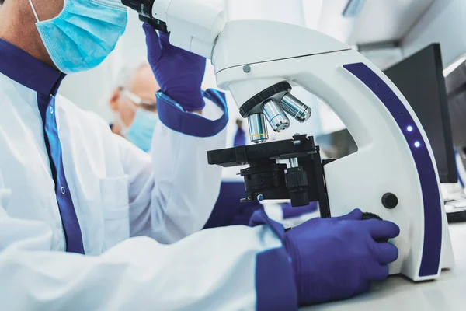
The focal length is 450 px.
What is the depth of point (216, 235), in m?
0.544
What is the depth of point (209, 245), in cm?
53.7
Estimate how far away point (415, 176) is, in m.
0.575
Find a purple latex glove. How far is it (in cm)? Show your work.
Position in the image: (339, 256)
Endpoints: (294, 270), (398, 233)
Span in the image = sqrt((398 - 294)^2 + (270 - 233)^2) = 110 px
Real span ≈ 13.0 cm
Distance from the camera = focal length * real span / span in the image = 450 * 13.0 / 110 = 53.2 cm
